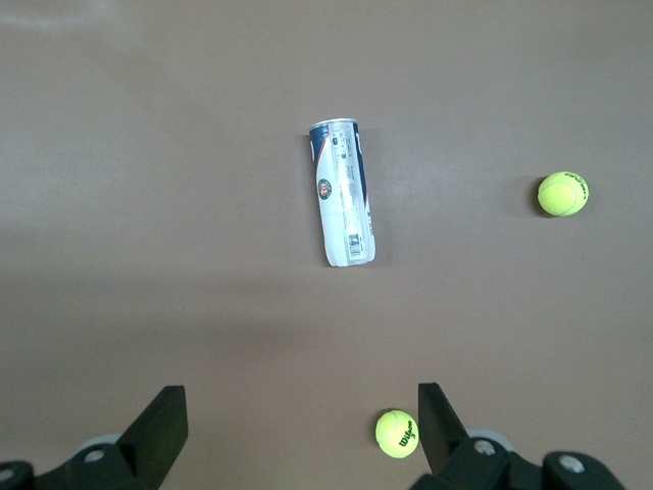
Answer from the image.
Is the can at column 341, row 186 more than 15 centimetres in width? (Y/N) N
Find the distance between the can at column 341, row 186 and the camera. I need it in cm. Looks like 56.3 centimetres.
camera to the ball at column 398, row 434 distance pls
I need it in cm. 60.1 centimetres.
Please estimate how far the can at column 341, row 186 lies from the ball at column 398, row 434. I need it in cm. roughly 38.5 centimetres
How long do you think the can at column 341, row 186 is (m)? Maybe 0.210 metres.
